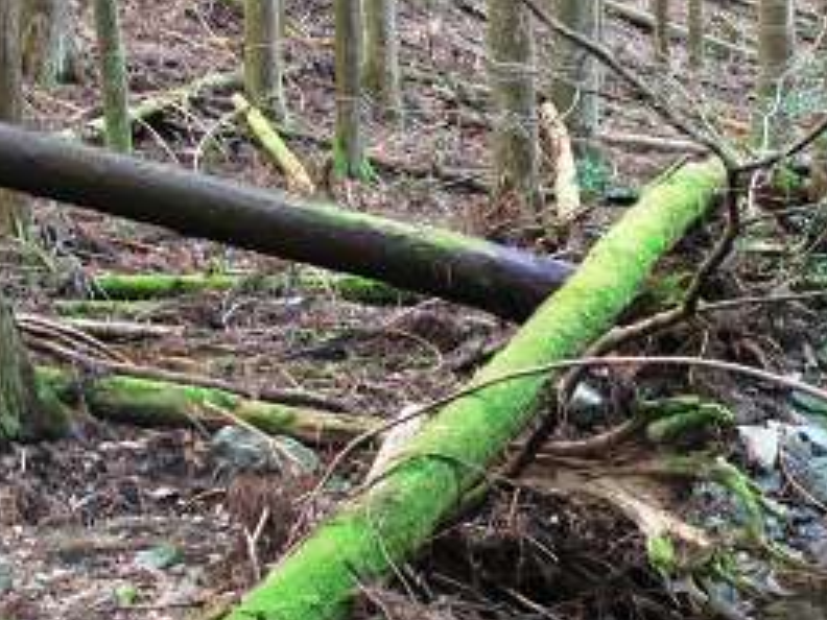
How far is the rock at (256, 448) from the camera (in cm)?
607.4
